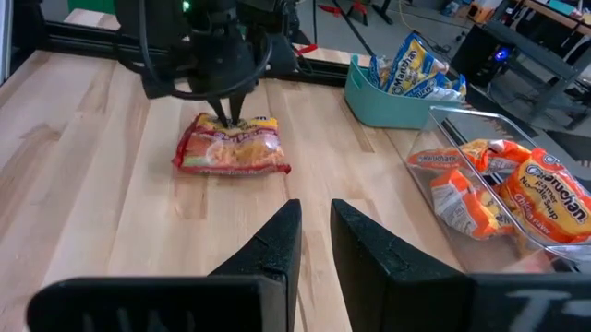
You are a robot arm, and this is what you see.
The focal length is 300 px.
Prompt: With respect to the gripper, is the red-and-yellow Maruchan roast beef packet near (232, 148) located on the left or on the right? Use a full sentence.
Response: With respect to the fingers, the red-and-yellow Maruchan roast beef packet near (232, 148) is located on the left.

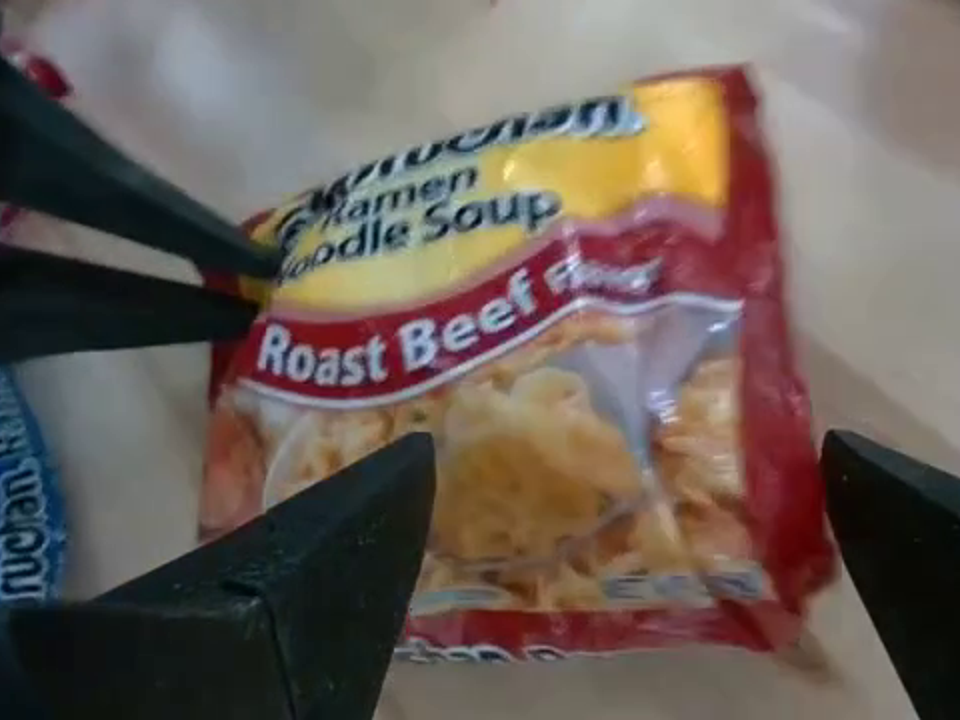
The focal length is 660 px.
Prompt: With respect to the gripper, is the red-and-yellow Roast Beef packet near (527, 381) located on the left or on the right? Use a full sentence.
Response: With respect to the fingers, the red-and-yellow Roast Beef packet near (527, 381) is located on the left.

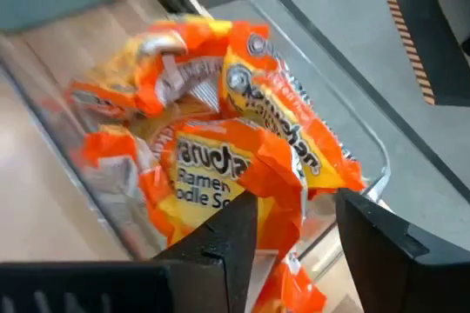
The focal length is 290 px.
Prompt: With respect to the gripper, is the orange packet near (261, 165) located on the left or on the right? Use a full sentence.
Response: With respect to the fingers, the orange packet near (261, 165) is located on the left.

